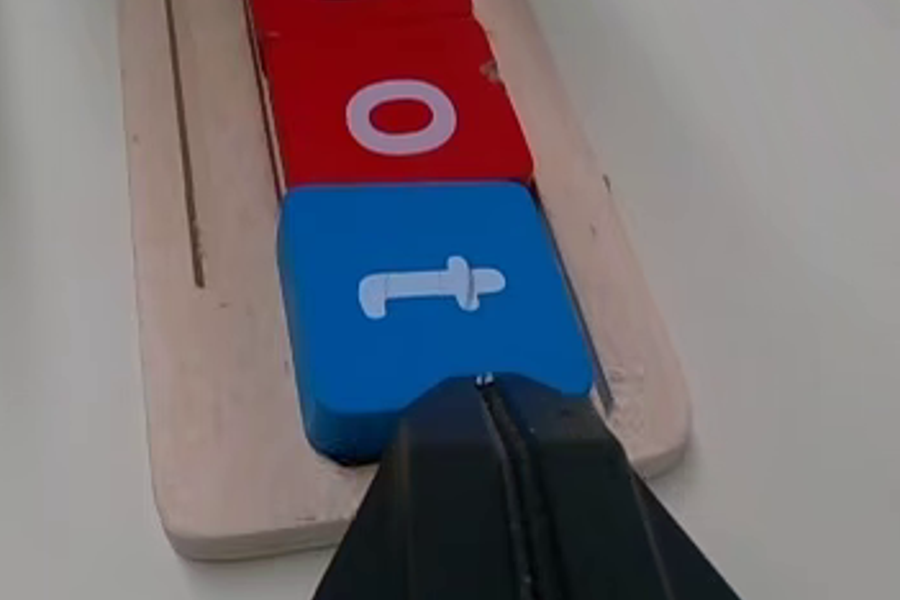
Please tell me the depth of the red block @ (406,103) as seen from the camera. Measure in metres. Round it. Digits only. 0.14
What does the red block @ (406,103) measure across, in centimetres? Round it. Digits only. 3
